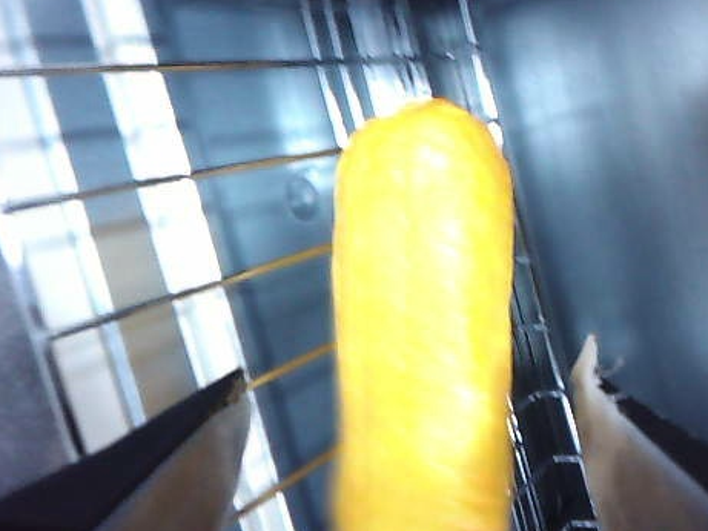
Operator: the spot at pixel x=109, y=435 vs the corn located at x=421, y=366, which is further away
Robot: The spot at pixel x=109, y=435
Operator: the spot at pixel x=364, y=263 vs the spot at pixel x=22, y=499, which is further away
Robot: The spot at pixel x=364, y=263
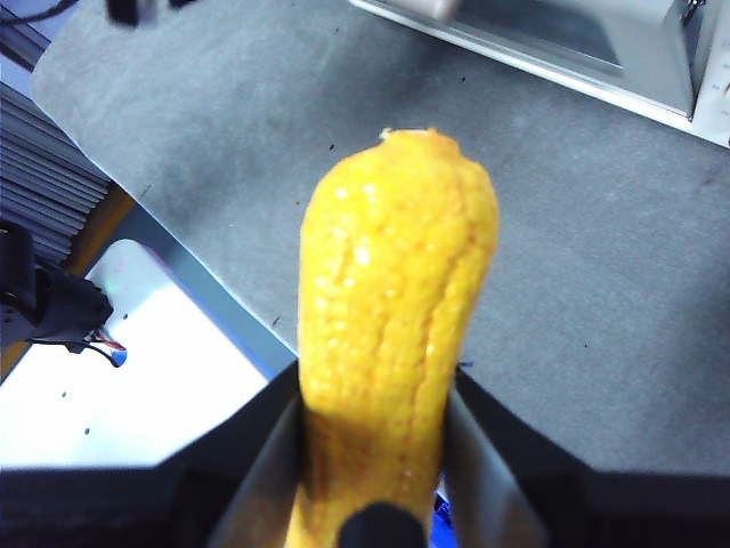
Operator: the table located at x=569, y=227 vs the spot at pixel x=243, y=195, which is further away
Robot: The spot at pixel x=243, y=195
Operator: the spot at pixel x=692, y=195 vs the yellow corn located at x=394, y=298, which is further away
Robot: The spot at pixel x=692, y=195
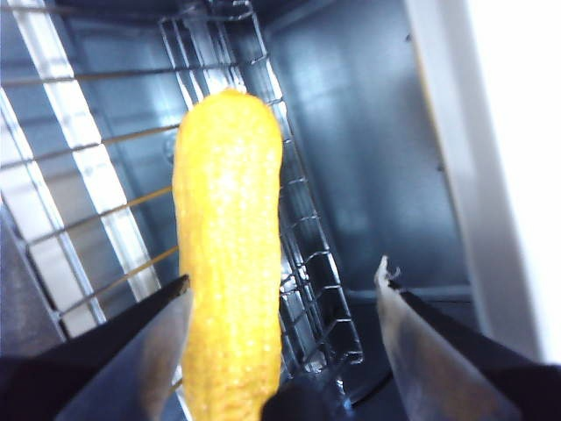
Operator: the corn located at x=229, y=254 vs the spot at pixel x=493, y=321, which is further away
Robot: The corn located at x=229, y=254
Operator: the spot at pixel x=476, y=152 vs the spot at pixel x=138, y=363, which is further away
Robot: The spot at pixel x=476, y=152
